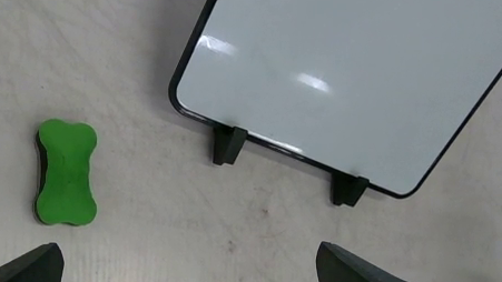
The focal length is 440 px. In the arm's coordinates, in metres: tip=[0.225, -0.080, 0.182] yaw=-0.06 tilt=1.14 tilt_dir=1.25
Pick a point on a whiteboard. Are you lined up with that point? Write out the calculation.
Whiteboard: at (352, 47)
Spot straight below the gripper: (69, 269)
Gap right in the image ≈ 0.198 m
Gap up in the image ≈ 0.179 m
Image right, in the arm's axes = (cos(yaw), sin(yaw)) = (cos(-0.06), sin(-0.06)) = (0.998, -0.060)
Image up, in the arm's axes = (-sin(yaw), cos(yaw)) = (0.060, 0.998)
Move = gap right × image right + gap up × image up = 0.198 × (0.998, -0.060) + 0.179 × (0.060, 0.998) = (0.208, 0.167) m
Target = tip + move = (0.225, -0.080) + (0.208, 0.167) = (0.433, 0.087) m
Distance to move = √(0.208² + 0.167²) = 0.267 m
Lined up (within 0.02 m)? 0.267 ≥ 0.02, so no
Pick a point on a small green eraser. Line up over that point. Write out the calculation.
Small green eraser: at (65, 145)
Spot straight below the gripper: (69, 269)
Gap right in the image ≈ -0.012 m
Gap up in the image ≈ 0.082 m
Image right, in the arm's axes = (cos(yaw), sin(yaw)) = (cos(-0.06), sin(-0.06)) = (0.998, -0.060)
Image up, in the arm's axes = (-sin(yaw), cos(yaw)) = (0.060, 0.998)
Move = gap right × image right + gap up × image up = -0.012 × (0.998, -0.060) + 0.082 × (0.060, 0.998) = (-0.007, 0.083) m
Target = tip + move = (0.225, -0.080) + (-0.007, 0.083) = (0.218, 0.003) m
Distance to move = √((-0.007)² + 0.083²) = 0.083 m
Lined up before the move (within 0.02 m)? 0.083 ≥ 0.02, so no
